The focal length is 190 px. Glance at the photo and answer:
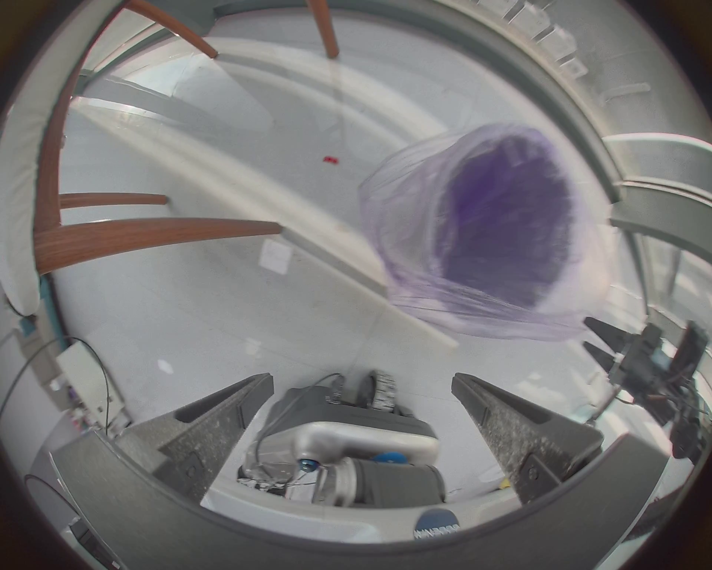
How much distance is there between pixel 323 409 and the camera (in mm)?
360

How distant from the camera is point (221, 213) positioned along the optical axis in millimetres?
394

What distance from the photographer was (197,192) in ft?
1.233

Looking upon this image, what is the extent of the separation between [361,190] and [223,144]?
349 millimetres

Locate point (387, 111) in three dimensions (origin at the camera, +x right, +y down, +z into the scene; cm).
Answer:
(6.4, -34.8, 30.2)

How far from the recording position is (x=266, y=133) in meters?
0.325

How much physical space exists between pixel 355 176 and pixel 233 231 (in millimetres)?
252

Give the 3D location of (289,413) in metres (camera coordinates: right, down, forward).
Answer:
(-0.159, 0.308, 0.397)

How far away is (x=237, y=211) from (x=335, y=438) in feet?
1.759

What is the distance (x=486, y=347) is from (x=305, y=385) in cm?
58.2

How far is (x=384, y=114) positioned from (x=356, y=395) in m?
0.741

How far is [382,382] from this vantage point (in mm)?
452

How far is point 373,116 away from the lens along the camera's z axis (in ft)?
1.010

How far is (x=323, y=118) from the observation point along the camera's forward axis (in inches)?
12.29

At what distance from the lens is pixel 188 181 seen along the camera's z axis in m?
0.365

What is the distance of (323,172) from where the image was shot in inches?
14.00

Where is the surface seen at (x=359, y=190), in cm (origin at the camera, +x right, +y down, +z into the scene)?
(0.8, -19.1, 36.7)

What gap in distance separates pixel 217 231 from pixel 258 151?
0.262m
